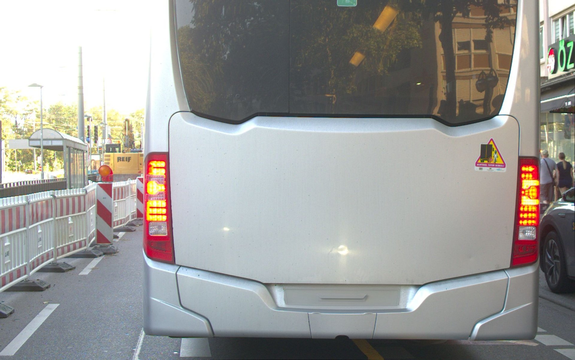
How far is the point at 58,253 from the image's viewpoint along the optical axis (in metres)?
14.2

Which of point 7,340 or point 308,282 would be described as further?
point 7,340

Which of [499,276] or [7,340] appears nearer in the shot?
[499,276]

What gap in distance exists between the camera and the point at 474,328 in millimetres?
6255

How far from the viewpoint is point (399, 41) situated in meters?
6.27

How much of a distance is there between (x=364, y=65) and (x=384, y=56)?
13cm

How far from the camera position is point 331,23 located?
623 cm

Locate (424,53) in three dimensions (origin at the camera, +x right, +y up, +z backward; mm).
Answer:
(845, 739, -6248)

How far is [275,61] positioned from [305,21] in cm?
30

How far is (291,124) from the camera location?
6275 millimetres

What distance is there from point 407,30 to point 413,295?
1.61 m

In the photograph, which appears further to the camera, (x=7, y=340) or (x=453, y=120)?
(x=7, y=340)

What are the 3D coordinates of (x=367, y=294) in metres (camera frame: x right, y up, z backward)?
(0.50, -0.71, -6.23)

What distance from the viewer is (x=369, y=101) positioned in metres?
6.25

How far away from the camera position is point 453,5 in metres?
6.26

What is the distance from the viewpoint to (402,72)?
6.25 metres

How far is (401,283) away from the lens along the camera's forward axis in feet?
20.6

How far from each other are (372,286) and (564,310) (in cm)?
525

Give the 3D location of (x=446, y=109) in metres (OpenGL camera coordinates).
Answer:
(0.98, 0.40, -6.27)

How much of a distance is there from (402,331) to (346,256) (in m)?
0.57

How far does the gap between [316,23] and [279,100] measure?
519 mm
